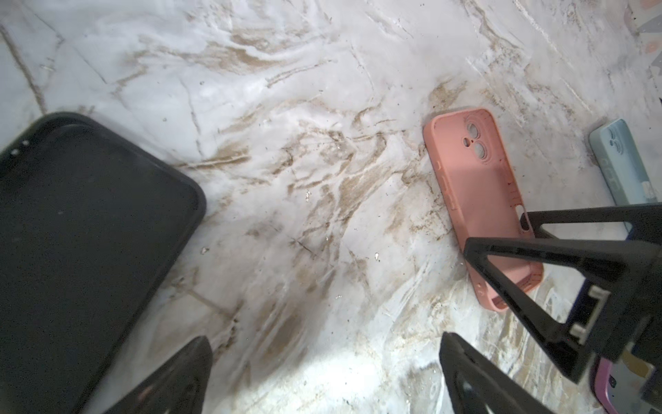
How far off is pixel (x=479, y=163) from whoever took this picture? Tell me briefly. I'd say 20.3 cm.
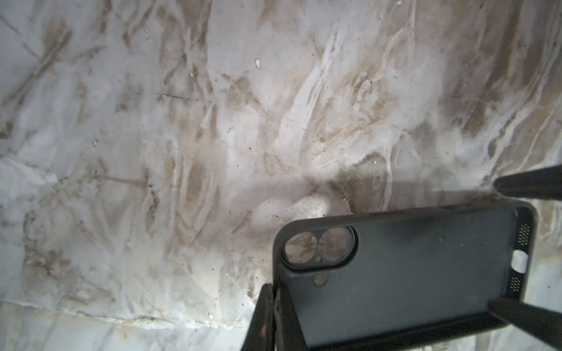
How far off is pixel (x=121, y=137) from whoever took this picture? Tell me briefly. I'd say 11.4 cm.
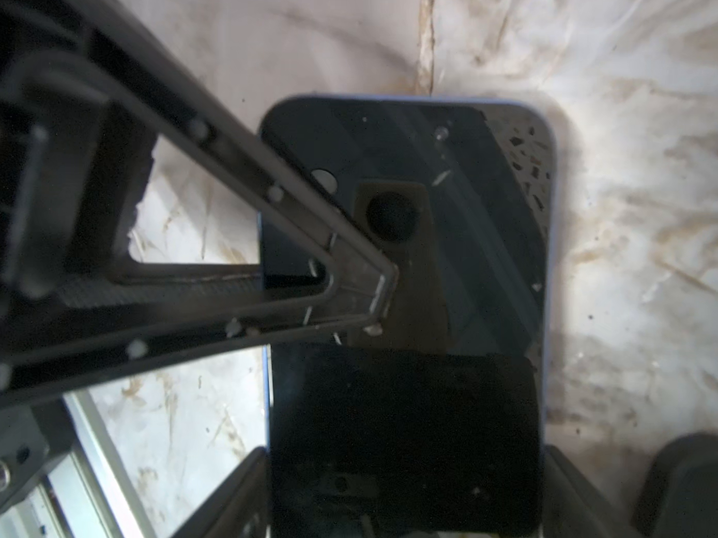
How far off is pixel (x=631, y=10) from whoever took this picture? Tell me briefly. I'd say 8.0 cm.
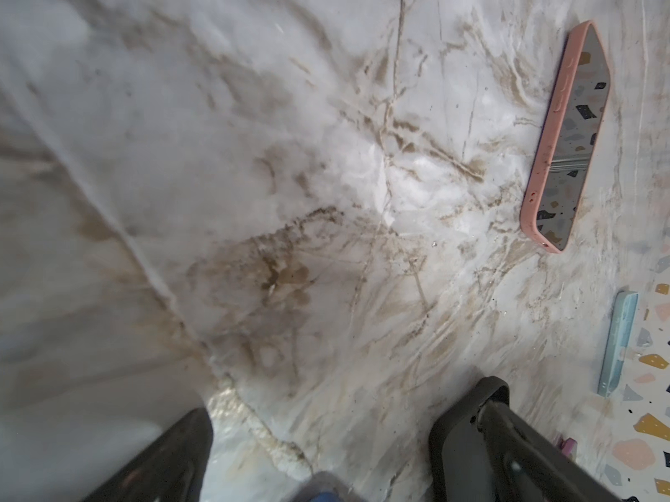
How far off is pixel (x=606, y=267) from whoever took this picture? Tell me briefly. I'd say 34.2 cm.
